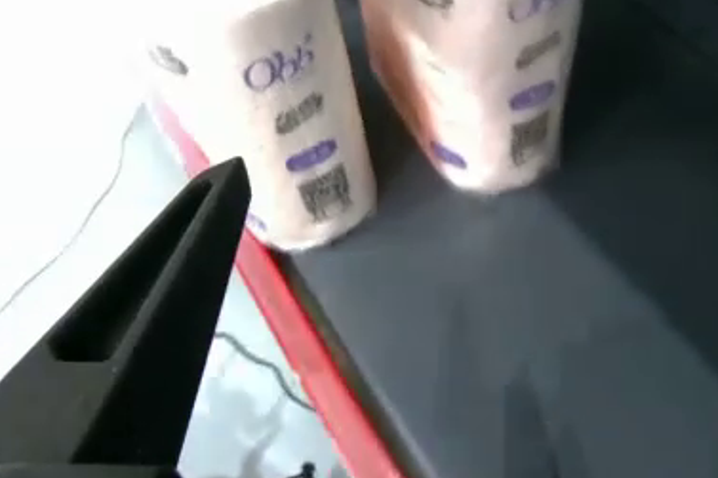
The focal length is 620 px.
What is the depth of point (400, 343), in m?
0.300
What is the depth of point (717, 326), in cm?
29.3
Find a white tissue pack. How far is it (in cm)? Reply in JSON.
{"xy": [244, 40], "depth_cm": 21.9}
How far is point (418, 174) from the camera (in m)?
0.353
